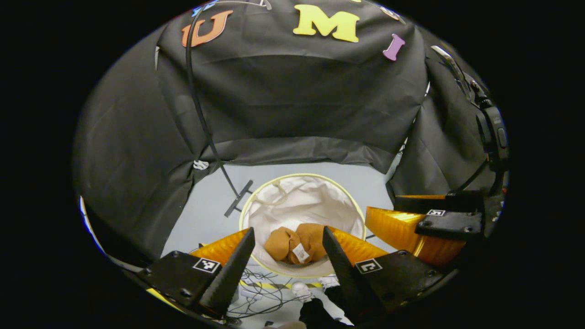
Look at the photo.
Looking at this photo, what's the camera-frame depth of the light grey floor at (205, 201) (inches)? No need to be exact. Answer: 33
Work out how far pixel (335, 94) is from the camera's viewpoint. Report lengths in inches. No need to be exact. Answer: 26
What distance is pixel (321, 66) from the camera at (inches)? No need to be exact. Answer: 21
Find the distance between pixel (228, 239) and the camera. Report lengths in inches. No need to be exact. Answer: 5
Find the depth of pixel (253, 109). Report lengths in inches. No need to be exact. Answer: 28
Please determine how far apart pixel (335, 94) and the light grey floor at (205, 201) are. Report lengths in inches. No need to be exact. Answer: 43
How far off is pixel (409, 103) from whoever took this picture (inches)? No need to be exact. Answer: 24
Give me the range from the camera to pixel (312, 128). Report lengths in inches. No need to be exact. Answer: 33
